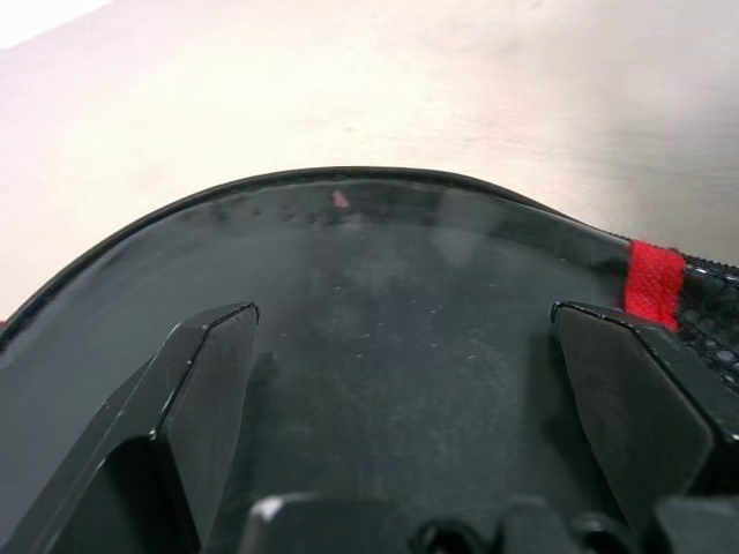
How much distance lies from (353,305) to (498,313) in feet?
0.12

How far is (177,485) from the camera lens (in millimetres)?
61

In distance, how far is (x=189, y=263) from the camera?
14.4 centimetres

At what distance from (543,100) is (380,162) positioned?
0.244 feet

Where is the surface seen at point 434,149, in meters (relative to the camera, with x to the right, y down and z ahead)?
(0.025, -0.050, 0.175)

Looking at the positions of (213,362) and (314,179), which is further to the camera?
(314,179)

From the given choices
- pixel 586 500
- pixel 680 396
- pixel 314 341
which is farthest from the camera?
pixel 314 341

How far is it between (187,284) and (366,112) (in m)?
0.11

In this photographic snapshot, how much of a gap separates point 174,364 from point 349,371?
0.05 meters

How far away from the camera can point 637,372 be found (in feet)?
0.23

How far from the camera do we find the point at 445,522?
64 mm

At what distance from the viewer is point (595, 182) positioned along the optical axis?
5.87 inches

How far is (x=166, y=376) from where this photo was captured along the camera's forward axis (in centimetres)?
6.7

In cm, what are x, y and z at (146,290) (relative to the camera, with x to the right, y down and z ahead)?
(-6.9, 0.4, 13.9)

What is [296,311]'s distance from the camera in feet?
0.41

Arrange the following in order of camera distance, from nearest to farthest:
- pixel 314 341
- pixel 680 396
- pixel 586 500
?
1. pixel 680 396
2. pixel 586 500
3. pixel 314 341

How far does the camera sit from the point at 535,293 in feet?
0.38

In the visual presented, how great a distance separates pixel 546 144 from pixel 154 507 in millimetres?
162

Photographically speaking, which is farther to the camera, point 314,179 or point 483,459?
point 314,179

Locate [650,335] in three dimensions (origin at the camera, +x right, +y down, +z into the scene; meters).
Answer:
(0.045, 0.009, 0.073)

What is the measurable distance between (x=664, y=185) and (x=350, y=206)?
0.328 ft

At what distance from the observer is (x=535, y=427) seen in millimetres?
95

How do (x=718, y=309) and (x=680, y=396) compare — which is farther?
(x=718, y=309)
